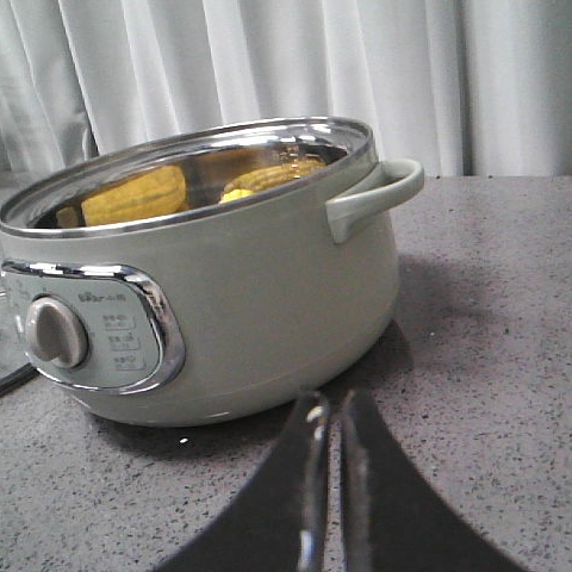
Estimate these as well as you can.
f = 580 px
Judging by the image, how wide do you think the pot is, in cm? -> 22.6
Is the pot nearer to the camera than the yellow corn near (x=156, y=193), or the other way round? -> pot
how far away is the pot near (x=206, y=310) from the yellow corn near (x=156, y=193)
Measure in cm. -> 20.3
